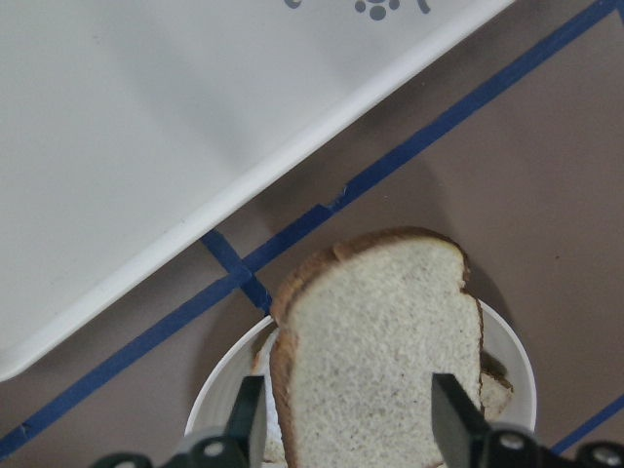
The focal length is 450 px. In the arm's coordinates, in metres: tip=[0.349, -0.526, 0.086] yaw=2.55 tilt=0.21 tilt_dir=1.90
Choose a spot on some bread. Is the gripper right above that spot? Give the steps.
Bread: pixel (375, 314)
Where the gripper would land: (326, 348)
Offset right in the picture ≈ 0.023 m
Offset up in the picture ≈ 0.013 m
Picture right, in the arm's axes = (cos(yaw), sin(yaw)) = (cos(2.55), sin(2.55)) = (-0.830, 0.558)
Picture up, in the arm's axes = (-sin(yaw), cos(yaw)) = (-0.558, -0.830)
Move = offset right × picture right + offset up × picture up = 0.023 × (-0.830, 0.558) + 0.013 × (-0.558, -0.830) = (-0.026, 0.002) m
Target = tip + move = (0.349, -0.526) + (-0.026, 0.002) = (0.323, -0.524) m
Length of the move = √((-0.026)² + 0.002²) = 0.026 m
Lined up (within 0.02 m)? 0.026 ≥ 0.02, so no
